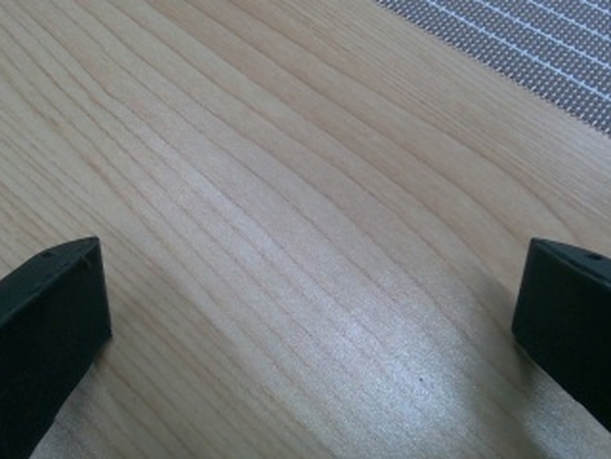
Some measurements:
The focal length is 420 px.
The point at column 367, row 87 is it farther from camera than the point at column 105, row 364? Format: JSON
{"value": true}
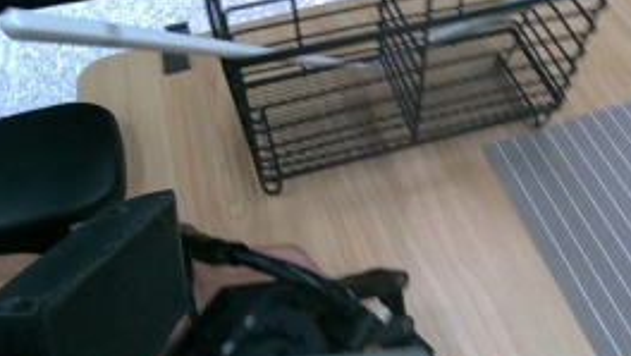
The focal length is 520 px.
The point at column 560, row 5 is it farther from camera than the point at column 170, row 3? Format: JSON
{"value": false}
